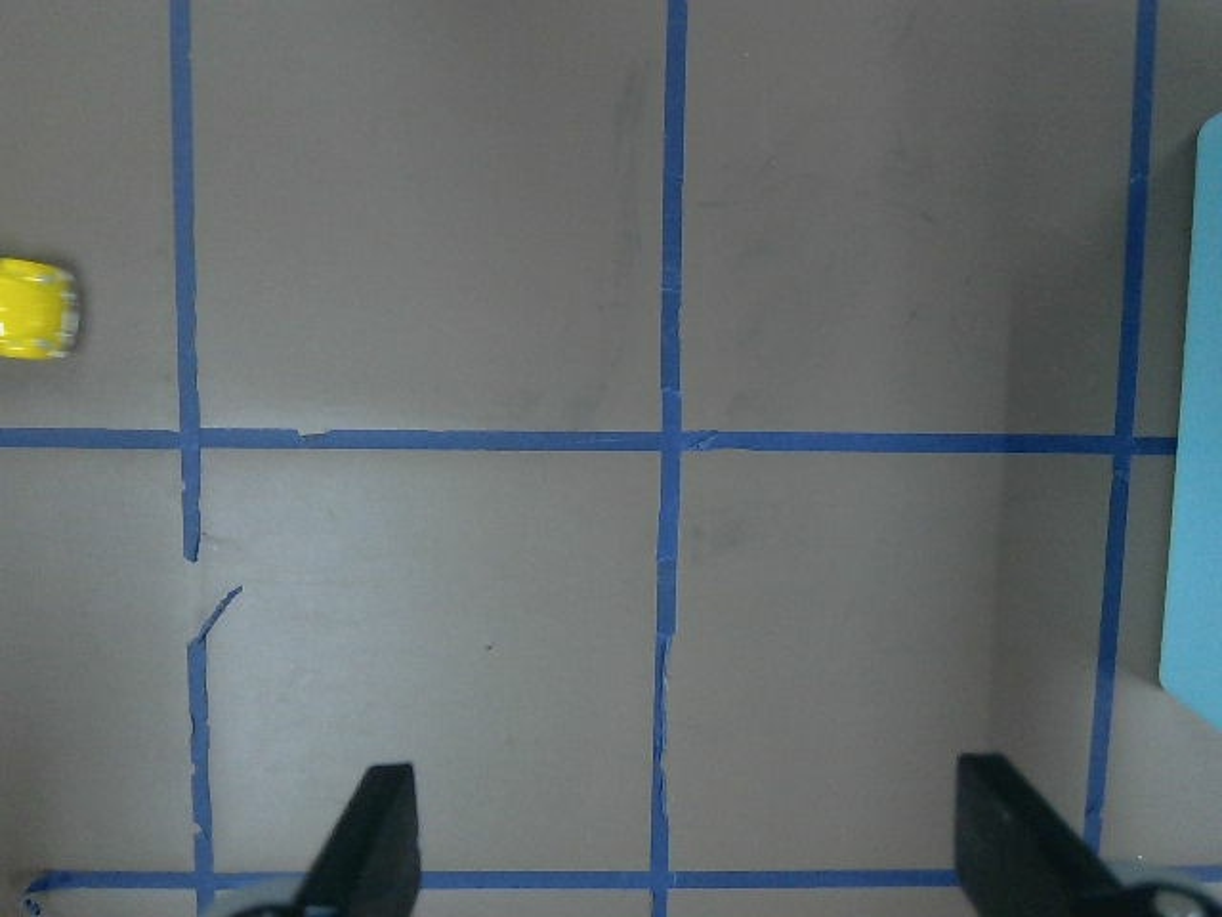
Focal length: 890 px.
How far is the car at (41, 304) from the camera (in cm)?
43.6
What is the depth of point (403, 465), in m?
0.46
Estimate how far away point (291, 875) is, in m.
0.48
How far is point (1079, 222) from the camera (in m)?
0.45
